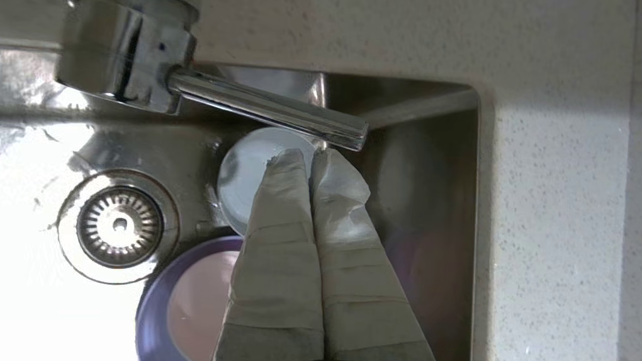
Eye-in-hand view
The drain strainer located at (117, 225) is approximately 11.6 centimetres in width.
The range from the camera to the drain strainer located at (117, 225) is 41.2 centimetres.
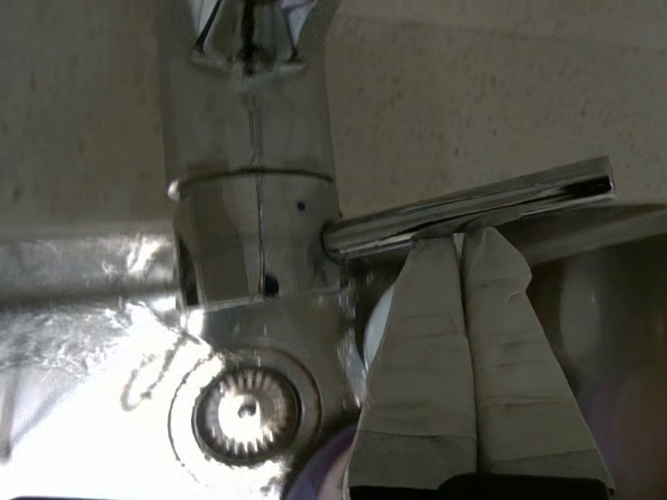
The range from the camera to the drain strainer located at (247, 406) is 39.0 centimetres.
